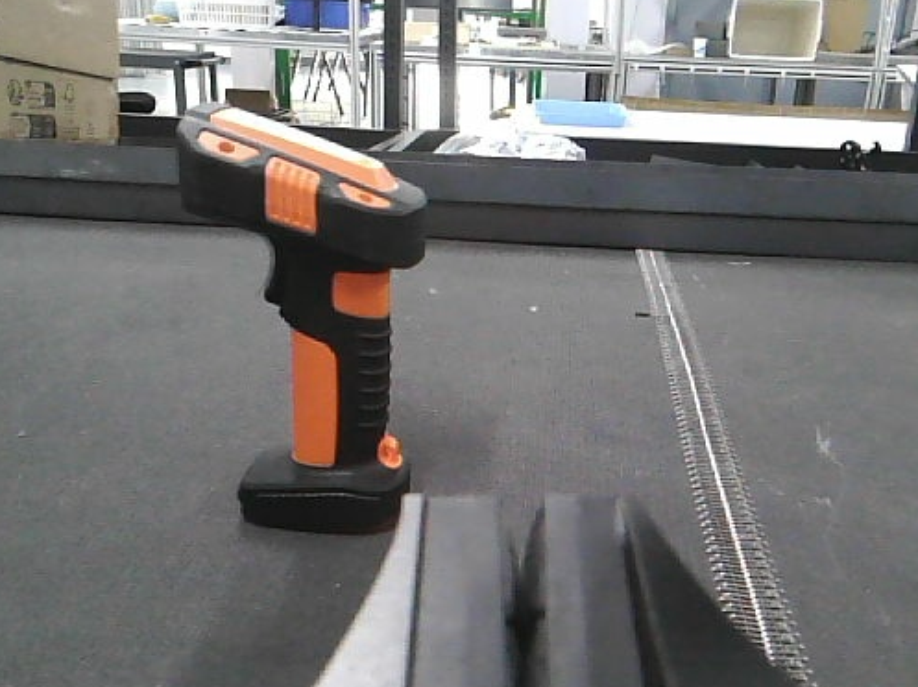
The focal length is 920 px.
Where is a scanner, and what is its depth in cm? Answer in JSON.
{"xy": [320, 327], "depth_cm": 40.2}
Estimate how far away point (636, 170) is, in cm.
91.4
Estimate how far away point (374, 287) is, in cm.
40.1
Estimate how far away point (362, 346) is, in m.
0.41
